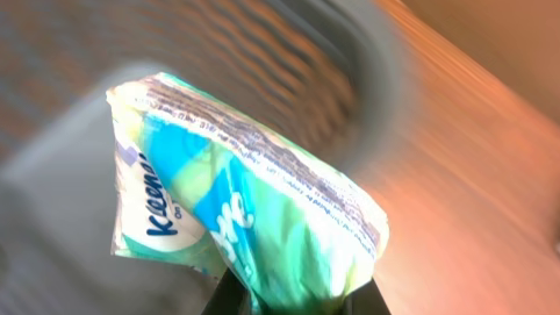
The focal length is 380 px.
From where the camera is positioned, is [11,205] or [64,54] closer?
[64,54]

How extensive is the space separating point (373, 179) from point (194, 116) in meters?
0.417

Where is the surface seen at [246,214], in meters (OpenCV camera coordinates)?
(-0.007, 0.012, 0.079)

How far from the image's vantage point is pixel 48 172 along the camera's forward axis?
403 mm

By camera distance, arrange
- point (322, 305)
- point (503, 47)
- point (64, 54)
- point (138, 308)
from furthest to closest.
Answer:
1. point (503, 47)
2. point (138, 308)
3. point (64, 54)
4. point (322, 305)

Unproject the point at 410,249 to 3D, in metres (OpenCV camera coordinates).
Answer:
(0.159, 0.111, 0.462)

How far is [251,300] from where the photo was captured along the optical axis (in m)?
0.077

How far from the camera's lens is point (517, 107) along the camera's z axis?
1.762 feet

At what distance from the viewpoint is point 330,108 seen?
261 millimetres

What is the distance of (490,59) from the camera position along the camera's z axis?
0.553 m

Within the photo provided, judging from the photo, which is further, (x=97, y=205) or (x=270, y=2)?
(x=97, y=205)

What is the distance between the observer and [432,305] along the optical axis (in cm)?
44.7

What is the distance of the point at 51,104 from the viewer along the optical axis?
1.248 feet

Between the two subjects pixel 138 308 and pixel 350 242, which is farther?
pixel 138 308

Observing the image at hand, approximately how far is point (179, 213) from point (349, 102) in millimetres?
158

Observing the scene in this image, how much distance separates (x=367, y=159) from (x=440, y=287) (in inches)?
13.55

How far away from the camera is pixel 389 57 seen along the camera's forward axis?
7.81 inches

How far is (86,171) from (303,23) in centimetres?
30.4

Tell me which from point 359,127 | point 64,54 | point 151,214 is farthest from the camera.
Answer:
point 64,54

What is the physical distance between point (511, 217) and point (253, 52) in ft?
1.335

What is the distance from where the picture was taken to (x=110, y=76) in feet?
1.381

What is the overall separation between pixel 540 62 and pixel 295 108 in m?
0.399

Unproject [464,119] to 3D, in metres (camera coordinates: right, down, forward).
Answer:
(0.254, -0.053, 0.521)
